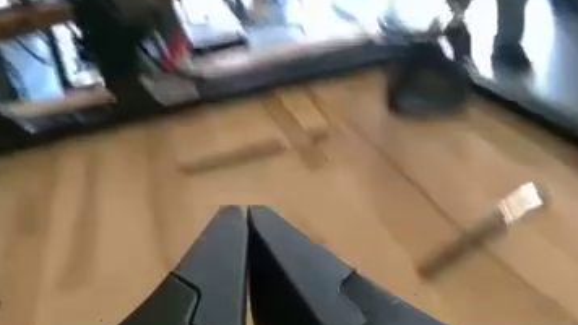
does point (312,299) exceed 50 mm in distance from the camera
Yes.
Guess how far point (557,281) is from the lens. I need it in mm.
356 mm.
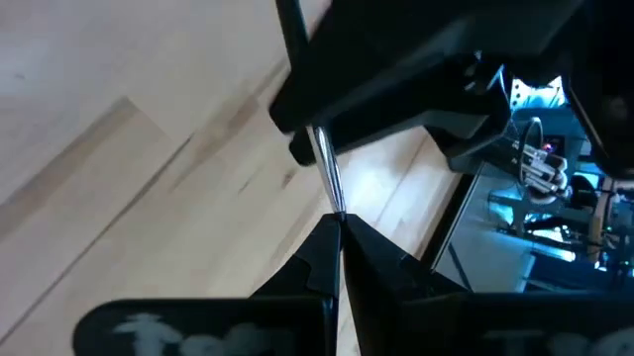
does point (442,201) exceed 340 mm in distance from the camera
Yes.
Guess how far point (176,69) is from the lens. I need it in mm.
201 mm.
